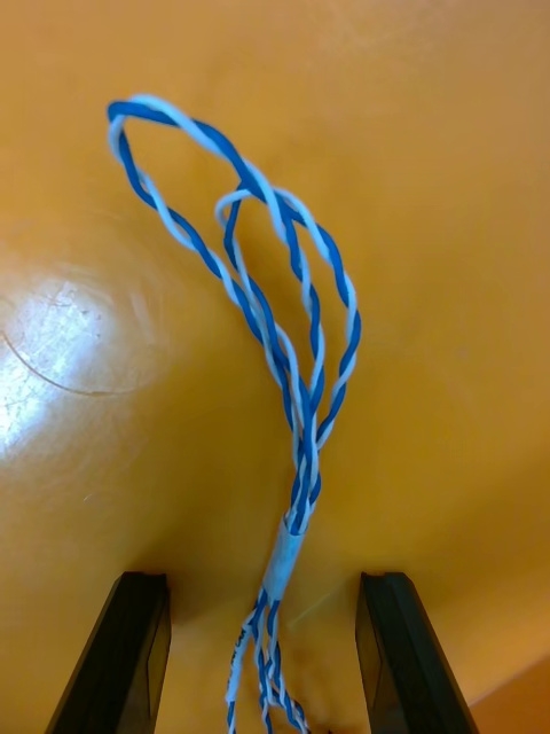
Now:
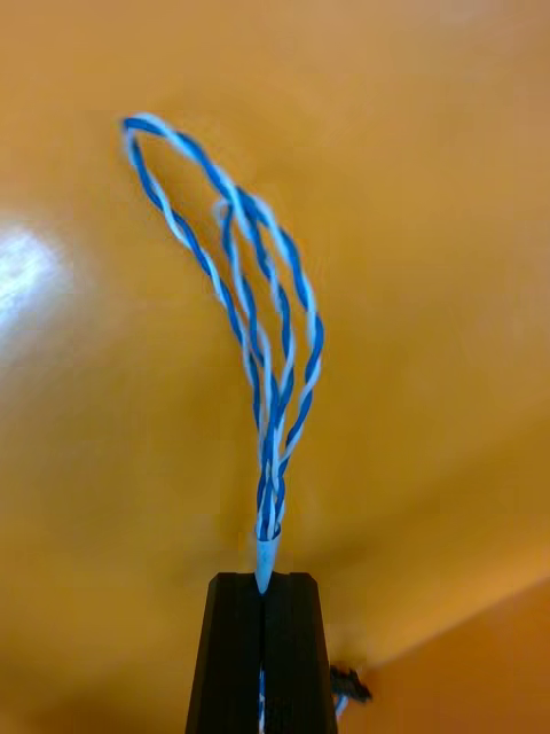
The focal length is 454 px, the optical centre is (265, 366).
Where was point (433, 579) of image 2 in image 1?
[478, 632]
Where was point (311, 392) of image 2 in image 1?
moved
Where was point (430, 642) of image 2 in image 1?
[493, 701]
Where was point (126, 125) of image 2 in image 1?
moved
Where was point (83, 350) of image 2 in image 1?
[49, 454]
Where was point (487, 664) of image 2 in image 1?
out of view
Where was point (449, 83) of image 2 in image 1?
[354, 119]
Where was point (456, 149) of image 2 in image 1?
[381, 184]
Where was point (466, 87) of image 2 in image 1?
[375, 119]
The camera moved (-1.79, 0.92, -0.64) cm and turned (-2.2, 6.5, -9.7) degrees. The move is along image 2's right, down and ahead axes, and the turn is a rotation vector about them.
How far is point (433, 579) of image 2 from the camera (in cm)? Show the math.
In image 1: (478, 632)
Lens distortion: small
Without the rotation = (478, 632) rotated by (2.2, -6.5, 9.7) degrees = (372, 625)
Disparity in x = 372 − 433 = -61 px
Pixels from centre = 372 − 265 = 107 px
Depth = (focal length × move right − pixels from centre × move ahead) ÷ disparity = (454 × (-1.79) − 107 × (-0.64)) ÷ (-61) = (-812.66 − (-68.48)) ÷ (-61) = -744.18 ÷ (-61) = 12.2 cm
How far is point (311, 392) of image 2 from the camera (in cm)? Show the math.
In image 1: it moved, so can't triangulate
Depth ≈ 9.4 cm
